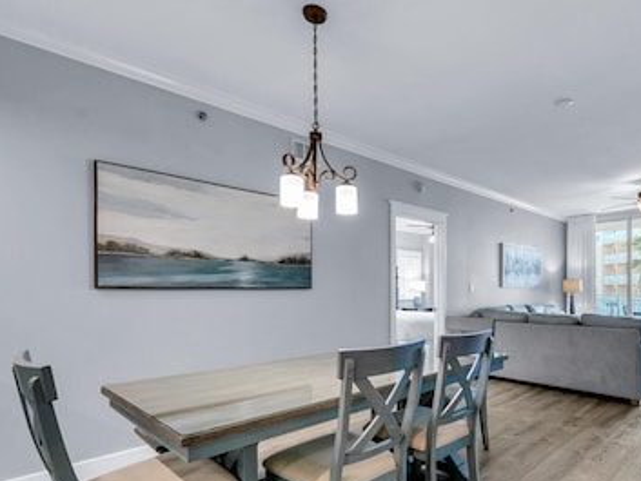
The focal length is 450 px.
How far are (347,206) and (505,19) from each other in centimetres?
121

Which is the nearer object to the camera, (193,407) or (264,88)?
(193,407)

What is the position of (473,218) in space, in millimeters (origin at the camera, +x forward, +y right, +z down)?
(5532, 2003, -272)

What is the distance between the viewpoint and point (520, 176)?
4.98m

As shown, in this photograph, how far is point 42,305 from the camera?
9.01ft

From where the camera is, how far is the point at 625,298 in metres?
6.46

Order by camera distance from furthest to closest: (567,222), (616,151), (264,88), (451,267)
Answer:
(567,222), (451,267), (616,151), (264,88)

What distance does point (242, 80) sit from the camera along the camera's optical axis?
125 inches

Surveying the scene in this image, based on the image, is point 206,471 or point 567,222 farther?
point 567,222

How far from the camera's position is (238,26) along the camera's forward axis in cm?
257

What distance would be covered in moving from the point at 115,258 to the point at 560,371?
12.8 ft

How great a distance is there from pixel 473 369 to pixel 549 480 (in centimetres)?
93

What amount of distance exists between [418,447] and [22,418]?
2103mm

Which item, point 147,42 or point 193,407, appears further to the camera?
point 147,42

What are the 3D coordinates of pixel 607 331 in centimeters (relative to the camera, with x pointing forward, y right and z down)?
(366, 271, 84)

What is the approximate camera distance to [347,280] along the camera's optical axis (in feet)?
13.2

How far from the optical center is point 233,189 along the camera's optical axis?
3.41 metres

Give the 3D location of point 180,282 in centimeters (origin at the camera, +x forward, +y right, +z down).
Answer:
(312, -84, 30)

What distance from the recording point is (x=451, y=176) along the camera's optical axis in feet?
16.8

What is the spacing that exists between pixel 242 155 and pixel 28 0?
1.31 meters

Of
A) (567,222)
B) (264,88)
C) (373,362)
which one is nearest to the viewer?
(373,362)

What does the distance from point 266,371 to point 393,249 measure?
7.92 feet

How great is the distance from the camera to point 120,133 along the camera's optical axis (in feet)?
10.1
